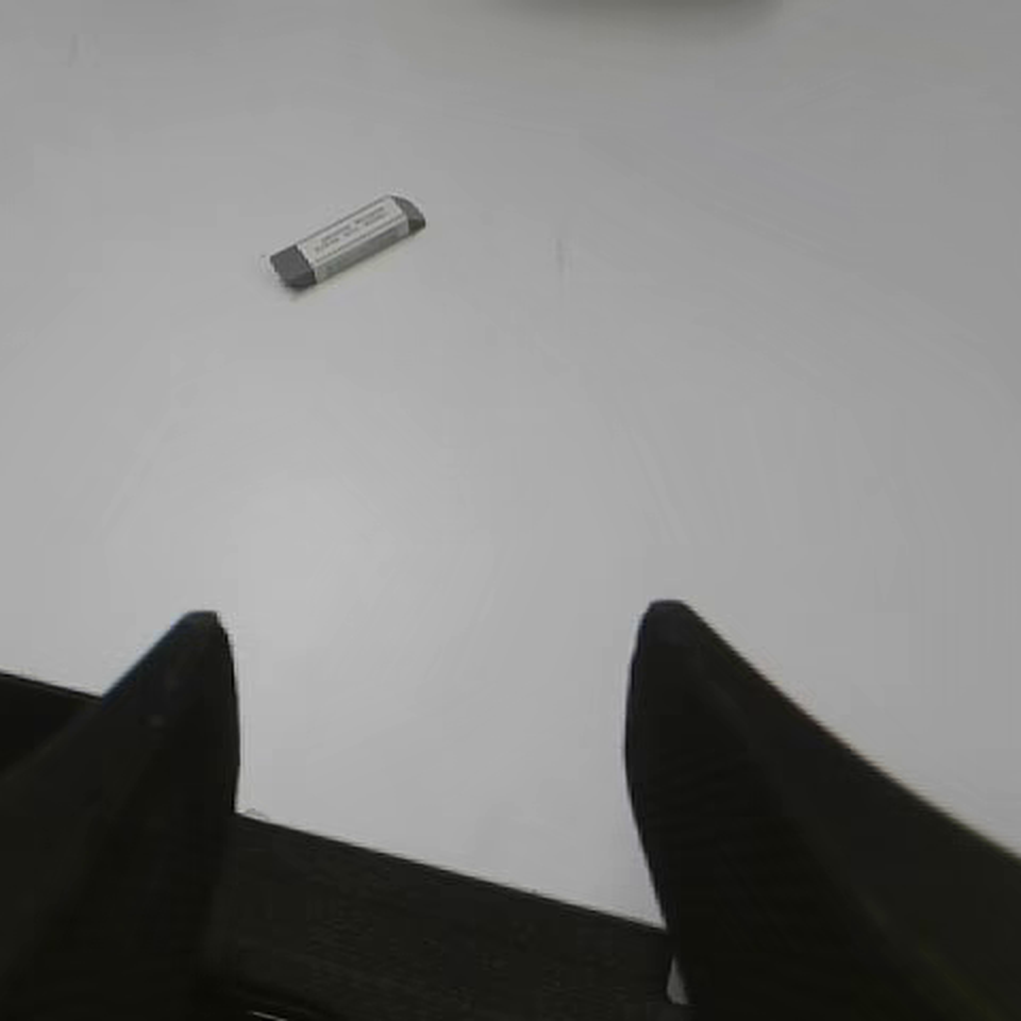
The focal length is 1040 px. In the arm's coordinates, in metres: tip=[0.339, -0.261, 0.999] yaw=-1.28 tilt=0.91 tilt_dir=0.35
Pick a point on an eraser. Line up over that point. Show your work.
Eraser: pixel (392, 218)
Spot straight below the gripper: (484, 887)
Gap right in the image ≈ -0.027 m
Gap up in the image ≈ 0.246 m
Image right, in the arm's axes = (cos(yaw), sin(yaw)) = (cos(-1.28), sin(-1.28)) = (0.287, -0.958)
Image up, in the arm's axes = (-sin(yaw), cos(yaw)) = (0.958, 0.287)
Move = gap right * image right + gap up * image up = -0.027 * (0.287, -0.958) + 0.246 * (0.958, 0.287) = (0.228, 0.096) m
Target = tip + move = (0.339, -0.261) + (0.228, 0.096) = (0.567, -0.165) m
Distance to move = sqrt(0.228^2 + 0.096^2) = 0.247 m
Lined up to begin with (within 0.02 m)? 0.247 >= 0.02, so no
